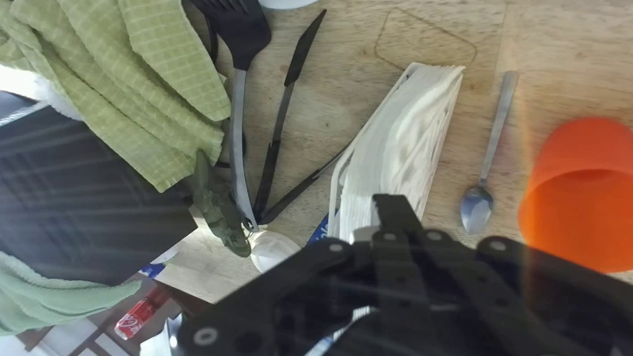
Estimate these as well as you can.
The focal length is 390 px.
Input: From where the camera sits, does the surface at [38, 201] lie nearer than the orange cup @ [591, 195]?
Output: No.
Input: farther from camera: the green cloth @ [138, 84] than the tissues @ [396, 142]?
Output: Yes.
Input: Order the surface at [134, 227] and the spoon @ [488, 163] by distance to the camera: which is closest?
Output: spoon @ [488, 163]
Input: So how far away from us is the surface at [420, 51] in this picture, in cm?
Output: 29.7
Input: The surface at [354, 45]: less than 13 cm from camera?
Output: No.
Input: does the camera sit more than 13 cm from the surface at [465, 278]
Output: No.
